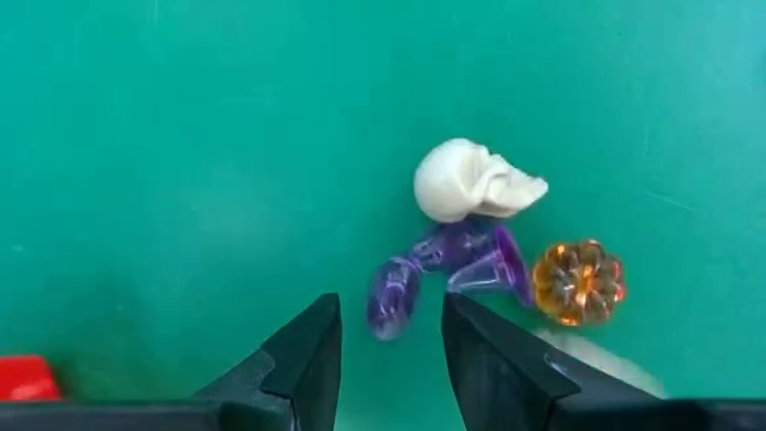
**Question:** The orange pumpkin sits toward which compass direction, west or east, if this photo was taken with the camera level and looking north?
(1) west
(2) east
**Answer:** (2) east

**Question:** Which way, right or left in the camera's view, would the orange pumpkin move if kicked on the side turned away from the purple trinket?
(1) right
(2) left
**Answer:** (2) left

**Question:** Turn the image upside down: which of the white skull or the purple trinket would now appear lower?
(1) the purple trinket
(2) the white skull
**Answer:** (2) the white skull

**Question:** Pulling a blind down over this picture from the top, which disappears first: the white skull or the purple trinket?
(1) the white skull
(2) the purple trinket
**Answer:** (1) the white skull

